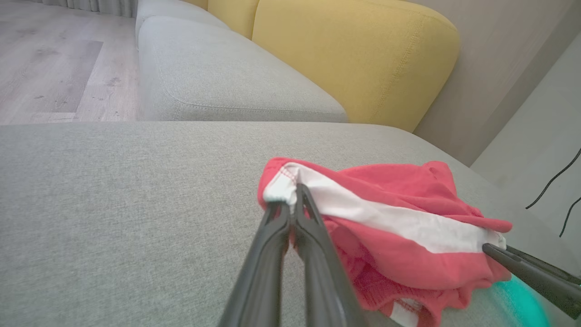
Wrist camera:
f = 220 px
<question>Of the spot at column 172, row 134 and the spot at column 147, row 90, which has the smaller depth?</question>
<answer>The spot at column 172, row 134</answer>
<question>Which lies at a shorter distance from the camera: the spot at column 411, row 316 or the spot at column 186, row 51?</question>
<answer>The spot at column 411, row 316</answer>
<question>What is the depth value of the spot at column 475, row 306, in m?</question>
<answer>Roughly 0.201 metres</answer>
